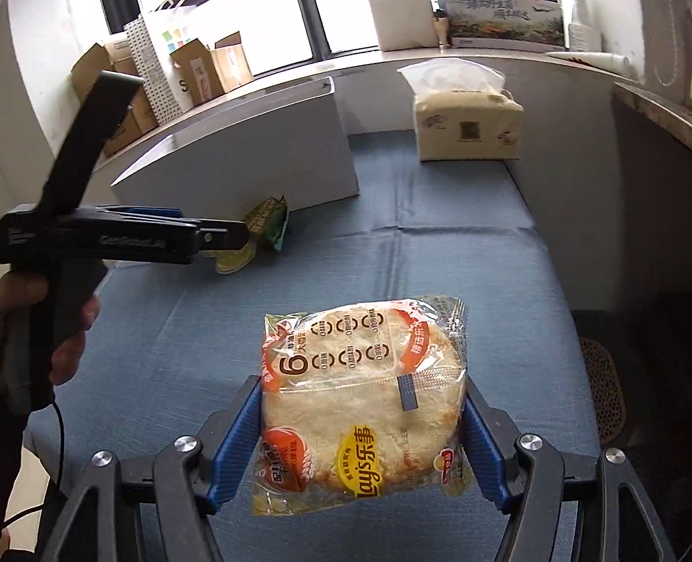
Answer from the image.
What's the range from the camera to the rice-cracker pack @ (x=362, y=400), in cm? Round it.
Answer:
10
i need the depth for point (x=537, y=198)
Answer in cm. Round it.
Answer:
50
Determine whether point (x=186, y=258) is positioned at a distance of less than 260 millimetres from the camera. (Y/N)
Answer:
Y
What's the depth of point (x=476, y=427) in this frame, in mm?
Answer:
81
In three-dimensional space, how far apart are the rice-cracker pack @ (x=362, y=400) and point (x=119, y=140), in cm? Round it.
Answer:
112
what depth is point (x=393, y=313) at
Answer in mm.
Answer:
118
